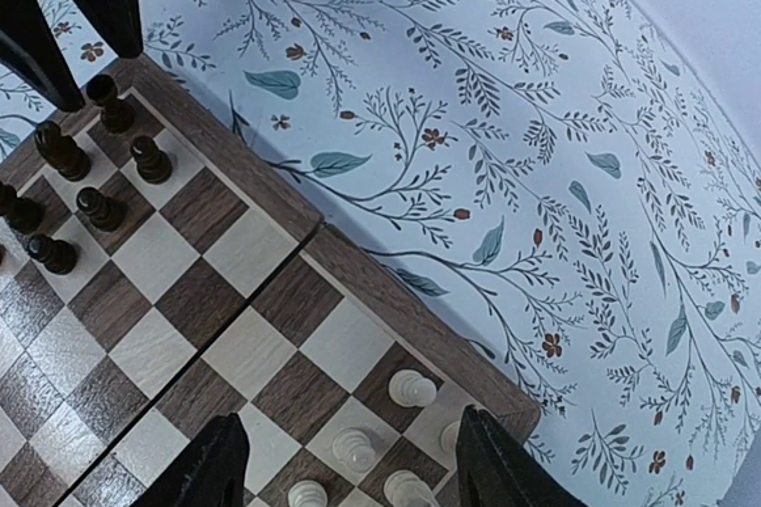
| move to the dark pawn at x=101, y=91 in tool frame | left 10.7 centimetres / up 6.0 centimetres / forward 11.5 centimetres |
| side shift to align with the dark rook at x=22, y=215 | left 14.7 centimetres |
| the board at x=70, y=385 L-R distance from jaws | left 12.0 centimetres |
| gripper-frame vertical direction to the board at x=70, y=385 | down |
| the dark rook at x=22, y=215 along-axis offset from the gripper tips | 8.7 centimetres |
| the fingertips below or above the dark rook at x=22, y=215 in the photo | below |
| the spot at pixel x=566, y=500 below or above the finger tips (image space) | below |
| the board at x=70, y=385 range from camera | 15.8 centimetres |
